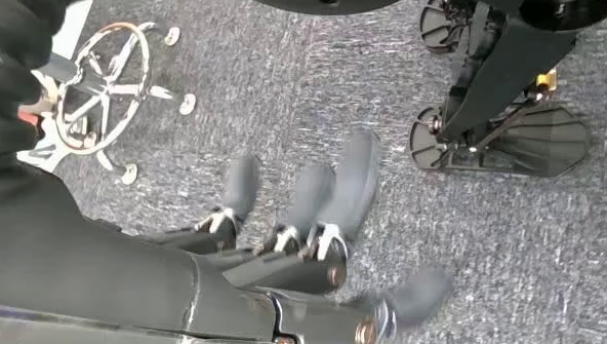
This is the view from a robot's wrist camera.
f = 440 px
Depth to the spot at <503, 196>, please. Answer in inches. 22.6
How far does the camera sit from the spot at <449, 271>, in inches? 23.3
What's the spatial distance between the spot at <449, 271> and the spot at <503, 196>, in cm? 12.5
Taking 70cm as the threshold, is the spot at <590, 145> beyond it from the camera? No
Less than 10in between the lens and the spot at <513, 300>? No
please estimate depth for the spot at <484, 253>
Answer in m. 0.571
